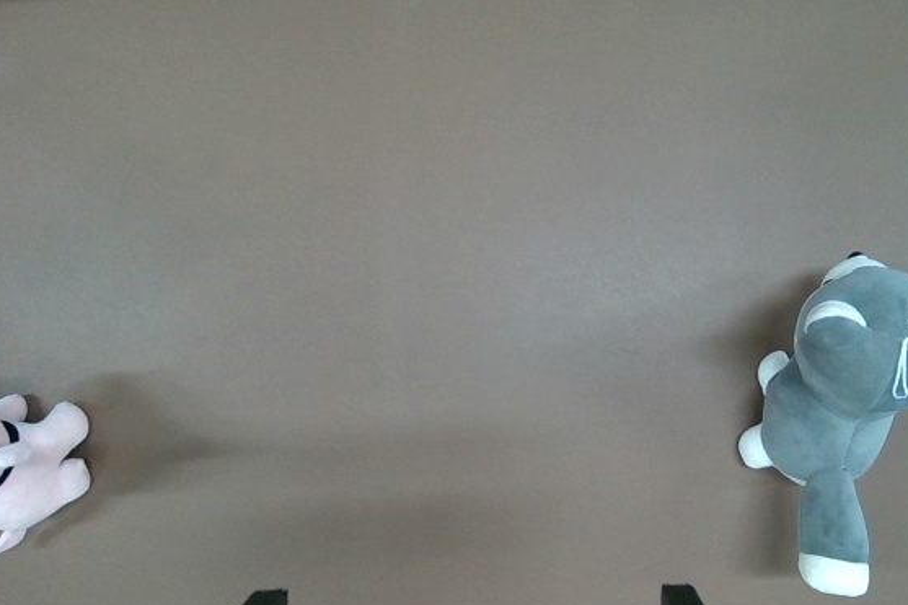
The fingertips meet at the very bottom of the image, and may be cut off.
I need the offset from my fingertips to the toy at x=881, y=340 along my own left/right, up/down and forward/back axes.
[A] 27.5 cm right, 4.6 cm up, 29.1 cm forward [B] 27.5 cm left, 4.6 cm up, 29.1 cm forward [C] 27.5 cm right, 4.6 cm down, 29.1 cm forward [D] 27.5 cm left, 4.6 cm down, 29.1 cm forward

A

